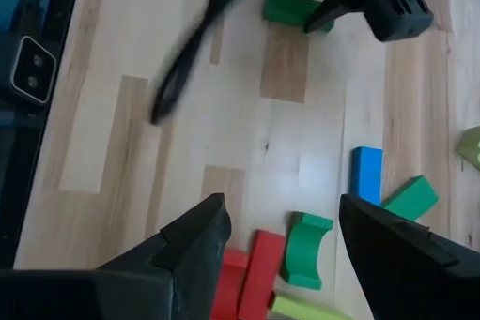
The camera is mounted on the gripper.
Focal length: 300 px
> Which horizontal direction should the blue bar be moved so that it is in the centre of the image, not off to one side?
Left.
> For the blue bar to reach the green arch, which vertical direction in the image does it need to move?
Down.
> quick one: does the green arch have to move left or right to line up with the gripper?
Left.
